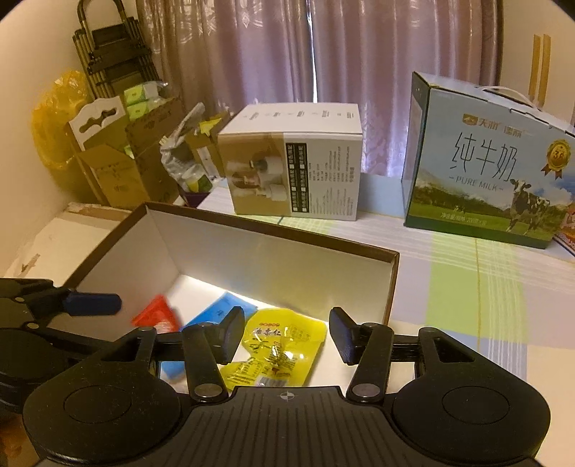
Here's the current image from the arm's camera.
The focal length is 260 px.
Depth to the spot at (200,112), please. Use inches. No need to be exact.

Roughly 35 in.

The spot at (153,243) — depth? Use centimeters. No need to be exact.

Roughly 27 cm.

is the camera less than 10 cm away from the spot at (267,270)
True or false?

False.

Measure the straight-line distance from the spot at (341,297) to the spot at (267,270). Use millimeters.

Roughly 71 mm.

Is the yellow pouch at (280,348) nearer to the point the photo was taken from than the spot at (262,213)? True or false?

True.

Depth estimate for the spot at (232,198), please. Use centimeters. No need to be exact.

Roughly 38 cm.

